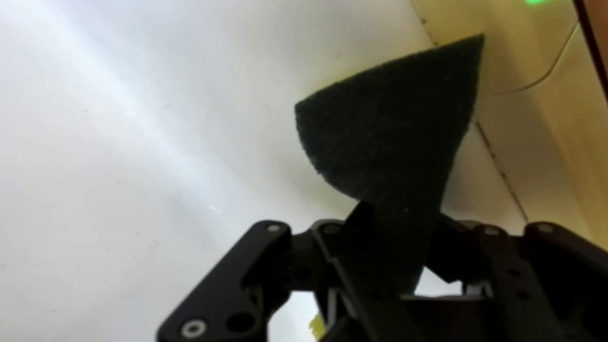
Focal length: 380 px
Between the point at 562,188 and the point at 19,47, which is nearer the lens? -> Closer: the point at 562,188
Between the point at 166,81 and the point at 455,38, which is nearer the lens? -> Closer: the point at 455,38
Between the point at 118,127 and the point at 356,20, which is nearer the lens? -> Closer: the point at 356,20
